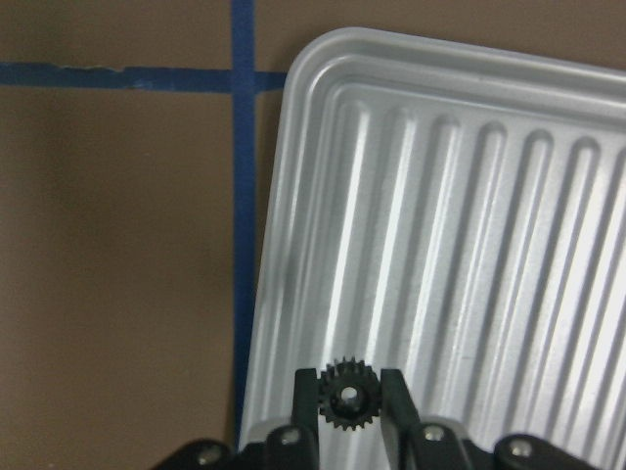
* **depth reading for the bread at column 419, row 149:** not found
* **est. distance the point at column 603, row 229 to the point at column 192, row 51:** 19.3 cm
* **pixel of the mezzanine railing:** no mezzanine railing in this image
